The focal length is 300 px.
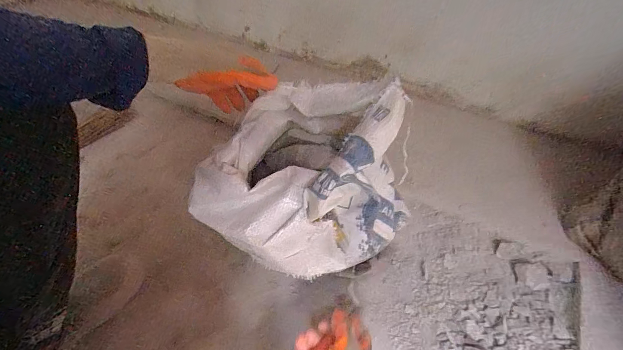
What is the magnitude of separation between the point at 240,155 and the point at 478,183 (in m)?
0.574

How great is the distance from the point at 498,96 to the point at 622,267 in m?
0.491

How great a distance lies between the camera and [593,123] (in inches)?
32.18

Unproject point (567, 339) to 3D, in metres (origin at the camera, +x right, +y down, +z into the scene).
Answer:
(0.430, 0.276, 0.512)

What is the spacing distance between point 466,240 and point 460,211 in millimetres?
67

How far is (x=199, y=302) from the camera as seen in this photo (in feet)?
1.857

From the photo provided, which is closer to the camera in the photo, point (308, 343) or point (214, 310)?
point (308, 343)

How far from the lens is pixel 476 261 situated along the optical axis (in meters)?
0.619

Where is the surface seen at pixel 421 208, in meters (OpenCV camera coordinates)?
(0.251, 0.077, 0.697)

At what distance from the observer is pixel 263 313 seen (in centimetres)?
56.4

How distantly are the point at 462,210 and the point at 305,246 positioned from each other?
42.6 cm

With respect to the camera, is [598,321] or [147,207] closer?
[598,321]

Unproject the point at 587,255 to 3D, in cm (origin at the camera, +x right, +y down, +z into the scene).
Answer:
(54.3, 15.9, 60.0)

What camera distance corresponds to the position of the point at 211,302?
0.569 metres

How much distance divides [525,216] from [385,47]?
1.905 feet

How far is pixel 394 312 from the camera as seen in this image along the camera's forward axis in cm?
55.3

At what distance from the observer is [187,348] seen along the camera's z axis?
51.8 centimetres

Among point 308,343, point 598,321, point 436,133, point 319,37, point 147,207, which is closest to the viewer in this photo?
point 308,343

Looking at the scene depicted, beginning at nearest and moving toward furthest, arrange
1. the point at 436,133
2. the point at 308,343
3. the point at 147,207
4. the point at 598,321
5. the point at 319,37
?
the point at 308,343, the point at 598,321, the point at 147,207, the point at 436,133, the point at 319,37

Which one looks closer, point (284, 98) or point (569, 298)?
point (284, 98)

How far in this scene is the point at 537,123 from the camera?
0.847 m

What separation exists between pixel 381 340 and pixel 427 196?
33.3cm

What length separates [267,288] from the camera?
1.925 ft
